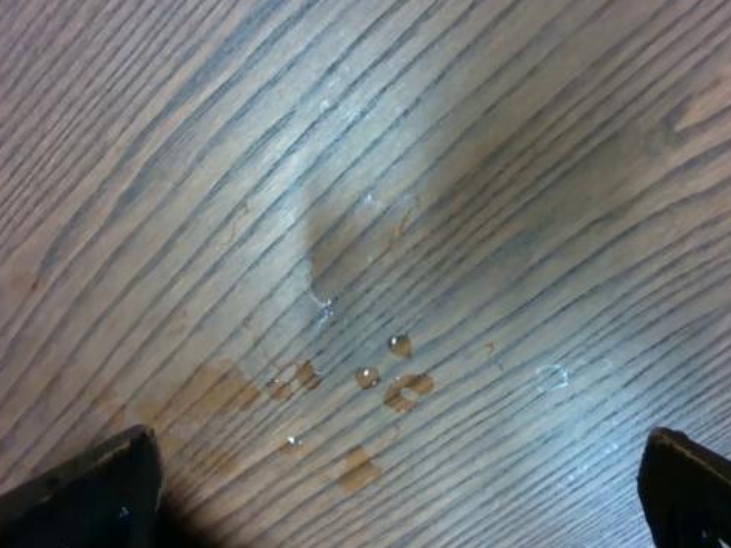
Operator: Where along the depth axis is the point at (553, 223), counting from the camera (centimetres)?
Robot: around 17.2 cm
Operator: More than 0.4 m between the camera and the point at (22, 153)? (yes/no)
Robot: no
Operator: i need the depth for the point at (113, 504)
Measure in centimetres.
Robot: around 8.3 cm
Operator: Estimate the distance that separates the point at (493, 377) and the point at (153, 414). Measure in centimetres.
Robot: around 14.1 cm
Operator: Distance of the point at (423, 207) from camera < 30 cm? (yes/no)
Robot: yes
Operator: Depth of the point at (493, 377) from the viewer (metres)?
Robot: around 0.191 m
